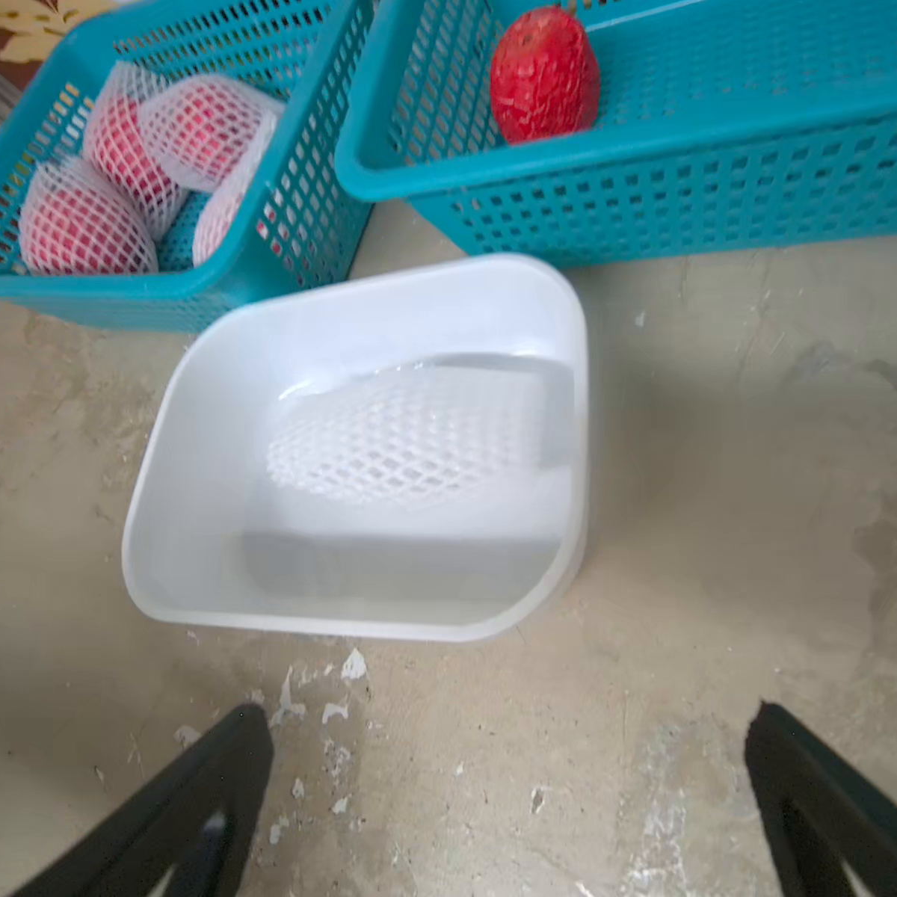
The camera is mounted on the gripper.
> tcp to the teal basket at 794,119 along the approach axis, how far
Roughly 5.0 inches
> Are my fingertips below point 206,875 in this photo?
No
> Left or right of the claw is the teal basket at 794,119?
Right
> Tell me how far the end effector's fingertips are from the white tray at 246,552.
Roughly 10.6 inches
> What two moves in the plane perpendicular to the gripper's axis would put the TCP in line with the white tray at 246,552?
6.4 inches left and 4.2 inches down
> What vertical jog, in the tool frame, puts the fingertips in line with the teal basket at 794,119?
4.1 inches up
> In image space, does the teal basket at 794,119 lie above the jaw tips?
Yes
